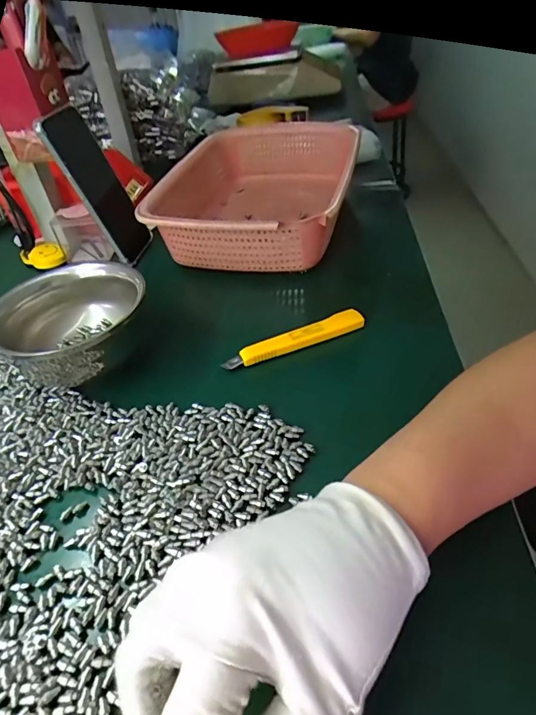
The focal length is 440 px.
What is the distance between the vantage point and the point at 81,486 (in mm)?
297

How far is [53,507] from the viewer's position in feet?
0.957

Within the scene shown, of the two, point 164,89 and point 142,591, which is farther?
point 164,89

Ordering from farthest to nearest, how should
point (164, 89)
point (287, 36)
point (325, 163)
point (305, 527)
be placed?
point (287, 36) → point (164, 89) → point (325, 163) → point (305, 527)

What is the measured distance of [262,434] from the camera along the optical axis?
313 millimetres

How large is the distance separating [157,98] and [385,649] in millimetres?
808

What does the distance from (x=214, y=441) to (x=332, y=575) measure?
163 millimetres

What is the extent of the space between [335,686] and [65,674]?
0.483 ft

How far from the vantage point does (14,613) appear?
0.240m

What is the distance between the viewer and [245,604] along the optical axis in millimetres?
149

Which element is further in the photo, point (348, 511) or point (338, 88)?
point (338, 88)

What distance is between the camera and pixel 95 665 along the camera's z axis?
0.217 m

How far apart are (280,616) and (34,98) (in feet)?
1.638

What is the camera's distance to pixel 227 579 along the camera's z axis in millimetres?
154

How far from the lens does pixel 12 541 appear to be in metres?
0.269

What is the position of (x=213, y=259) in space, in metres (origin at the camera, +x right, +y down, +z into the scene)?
(-0.059, -0.105, 0.473)

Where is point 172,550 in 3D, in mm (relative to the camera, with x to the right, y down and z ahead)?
(-55, 112, 255)

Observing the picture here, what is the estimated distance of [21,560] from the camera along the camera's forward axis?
262 mm

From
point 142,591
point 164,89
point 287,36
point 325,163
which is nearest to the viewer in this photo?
point 142,591

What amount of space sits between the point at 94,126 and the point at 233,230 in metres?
0.506

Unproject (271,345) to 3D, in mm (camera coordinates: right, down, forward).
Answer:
(3, -10, 374)

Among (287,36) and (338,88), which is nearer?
(338,88)
